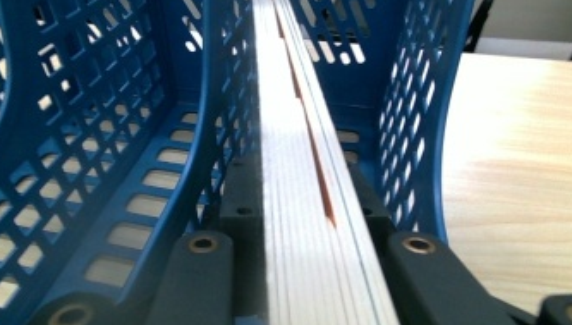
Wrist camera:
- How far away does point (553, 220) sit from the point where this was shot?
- 244 millimetres
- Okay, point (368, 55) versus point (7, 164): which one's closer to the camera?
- Point (7, 164)
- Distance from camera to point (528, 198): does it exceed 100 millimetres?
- Yep
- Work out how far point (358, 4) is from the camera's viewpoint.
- 247 millimetres
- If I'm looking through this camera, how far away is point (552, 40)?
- 1465 millimetres
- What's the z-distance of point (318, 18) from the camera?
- 256 millimetres
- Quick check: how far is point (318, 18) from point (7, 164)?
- 202 millimetres
